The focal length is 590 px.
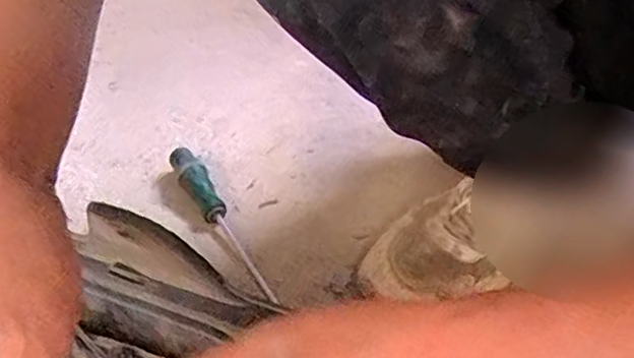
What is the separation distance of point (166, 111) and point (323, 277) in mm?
311

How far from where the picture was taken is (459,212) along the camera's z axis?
490 mm

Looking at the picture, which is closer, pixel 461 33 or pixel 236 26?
pixel 461 33

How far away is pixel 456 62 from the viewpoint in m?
0.303

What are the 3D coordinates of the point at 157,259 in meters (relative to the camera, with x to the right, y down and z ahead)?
(-0.087, 0.044, 0.323)

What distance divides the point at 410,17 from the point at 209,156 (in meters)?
0.422

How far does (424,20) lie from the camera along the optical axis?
27.9 centimetres

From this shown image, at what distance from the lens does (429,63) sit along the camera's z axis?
11.77 inches

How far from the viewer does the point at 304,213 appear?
601 mm

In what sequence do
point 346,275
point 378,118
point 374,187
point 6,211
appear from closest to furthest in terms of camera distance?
point 6,211
point 346,275
point 374,187
point 378,118

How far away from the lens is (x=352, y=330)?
21.6cm

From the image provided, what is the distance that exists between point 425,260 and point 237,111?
34.1 centimetres

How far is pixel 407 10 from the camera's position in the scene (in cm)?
27.4

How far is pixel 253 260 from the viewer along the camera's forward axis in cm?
55.8

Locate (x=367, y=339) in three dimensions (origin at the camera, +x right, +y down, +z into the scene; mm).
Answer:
(18, 57, 211)

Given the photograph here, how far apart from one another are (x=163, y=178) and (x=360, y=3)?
1.355ft

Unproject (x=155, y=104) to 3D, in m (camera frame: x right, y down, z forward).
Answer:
(-0.197, -0.091, 0.726)

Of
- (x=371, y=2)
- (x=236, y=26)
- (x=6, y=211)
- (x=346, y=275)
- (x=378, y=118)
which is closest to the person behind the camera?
(x=6, y=211)

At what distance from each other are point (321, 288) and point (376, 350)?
13.24 inches

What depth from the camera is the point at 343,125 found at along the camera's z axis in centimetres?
69.6

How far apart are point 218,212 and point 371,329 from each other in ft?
1.246

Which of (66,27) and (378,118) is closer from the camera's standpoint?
(66,27)

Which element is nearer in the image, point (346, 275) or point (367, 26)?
point (367, 26)
